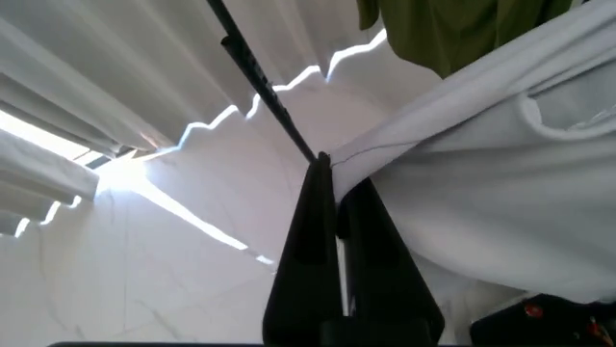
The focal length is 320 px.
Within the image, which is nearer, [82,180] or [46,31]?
[46,31]

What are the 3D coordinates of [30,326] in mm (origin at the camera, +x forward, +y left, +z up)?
(1347, 1197, -655)

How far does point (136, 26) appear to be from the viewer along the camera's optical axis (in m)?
1.078

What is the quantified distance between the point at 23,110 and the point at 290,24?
1102mm

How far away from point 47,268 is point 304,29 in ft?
5.306

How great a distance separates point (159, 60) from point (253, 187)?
2.029ft

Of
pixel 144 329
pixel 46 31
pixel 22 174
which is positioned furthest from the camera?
pixel 22 174

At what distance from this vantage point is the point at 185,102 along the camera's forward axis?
1.408m

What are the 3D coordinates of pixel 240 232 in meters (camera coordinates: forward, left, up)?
(1.246, 0.262, -0.229)

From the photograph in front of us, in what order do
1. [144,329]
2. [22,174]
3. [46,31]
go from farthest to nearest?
1. [22,174]
2. [144,329]
3. [46,31]

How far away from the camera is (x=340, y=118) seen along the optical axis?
132.5cm

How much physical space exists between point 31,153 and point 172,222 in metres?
0.691

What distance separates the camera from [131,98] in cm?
129.0

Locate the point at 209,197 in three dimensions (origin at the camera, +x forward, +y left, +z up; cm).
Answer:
(136.5, 42.1, -9.5)

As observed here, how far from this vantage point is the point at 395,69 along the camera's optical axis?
1.324 m

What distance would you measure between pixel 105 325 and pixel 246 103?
1098 millimetres

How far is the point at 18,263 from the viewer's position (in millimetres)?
1552

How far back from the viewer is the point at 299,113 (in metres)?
1.407

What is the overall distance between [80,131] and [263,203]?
90.7 centimetres

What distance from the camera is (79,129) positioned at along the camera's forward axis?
1383 millimetres

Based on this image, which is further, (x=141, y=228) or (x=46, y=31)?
(x=141, y=228)

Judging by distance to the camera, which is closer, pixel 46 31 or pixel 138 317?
pixel 46 31

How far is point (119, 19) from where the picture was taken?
104.6 cm
